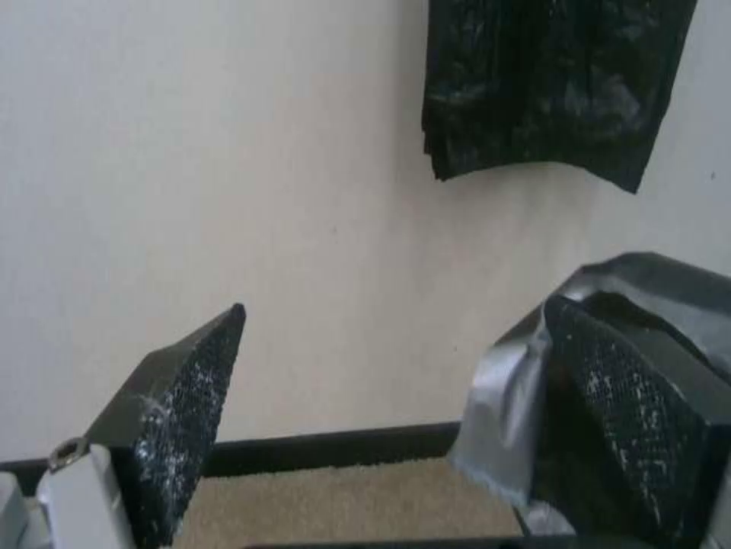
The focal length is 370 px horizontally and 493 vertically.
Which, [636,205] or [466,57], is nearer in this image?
[466,57]

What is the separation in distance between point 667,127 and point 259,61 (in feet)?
1.843

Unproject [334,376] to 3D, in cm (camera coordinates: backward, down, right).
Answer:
(-60.3, 12.0, -5.0)

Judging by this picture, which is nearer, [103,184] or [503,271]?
[103,184]

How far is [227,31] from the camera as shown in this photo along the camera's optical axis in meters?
0.421

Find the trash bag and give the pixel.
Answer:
(655, 277)

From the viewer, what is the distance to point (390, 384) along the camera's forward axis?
2.034ft

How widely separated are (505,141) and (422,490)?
1.417ft

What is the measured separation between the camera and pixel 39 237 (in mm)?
477

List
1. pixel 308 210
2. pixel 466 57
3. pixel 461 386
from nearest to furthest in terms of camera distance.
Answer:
pixel 466 57, pixel 308 210, pixel 461 386

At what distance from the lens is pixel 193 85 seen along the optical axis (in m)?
0.436

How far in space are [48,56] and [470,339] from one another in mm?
619

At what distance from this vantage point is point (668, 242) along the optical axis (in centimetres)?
58.9

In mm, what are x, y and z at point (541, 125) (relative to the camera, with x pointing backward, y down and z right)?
(-456, -139, 216)

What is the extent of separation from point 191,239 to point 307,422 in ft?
0.948

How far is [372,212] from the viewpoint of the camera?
1.699 ft

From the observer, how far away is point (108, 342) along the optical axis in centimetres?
53.7

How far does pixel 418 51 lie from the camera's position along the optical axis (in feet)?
1.482
